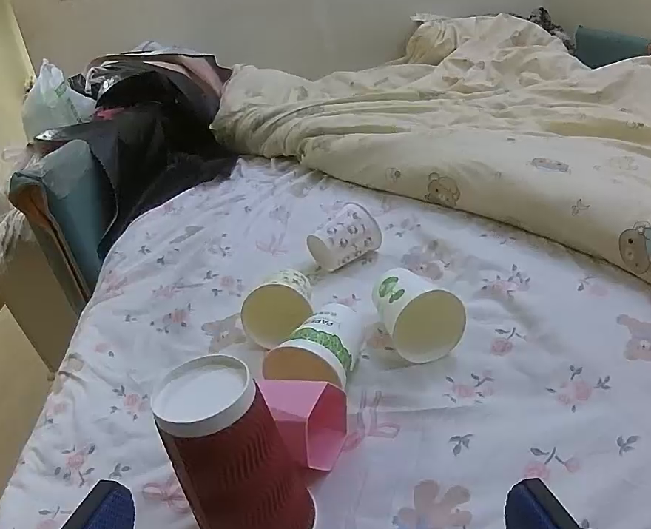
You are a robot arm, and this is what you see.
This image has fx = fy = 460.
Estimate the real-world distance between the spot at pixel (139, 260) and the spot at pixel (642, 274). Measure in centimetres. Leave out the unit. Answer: 66.9
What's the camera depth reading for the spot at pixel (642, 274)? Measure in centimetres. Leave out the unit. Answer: 39.4
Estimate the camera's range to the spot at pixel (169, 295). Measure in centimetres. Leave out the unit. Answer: 57.0
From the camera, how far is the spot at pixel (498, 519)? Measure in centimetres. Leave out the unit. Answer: 24.5
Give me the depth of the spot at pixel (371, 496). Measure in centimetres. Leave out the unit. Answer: 28.4
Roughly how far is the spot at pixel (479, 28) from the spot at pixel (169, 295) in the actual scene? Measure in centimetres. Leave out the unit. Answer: 129.2
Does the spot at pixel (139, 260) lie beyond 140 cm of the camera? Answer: Nope
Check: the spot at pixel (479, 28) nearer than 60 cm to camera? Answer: Nope
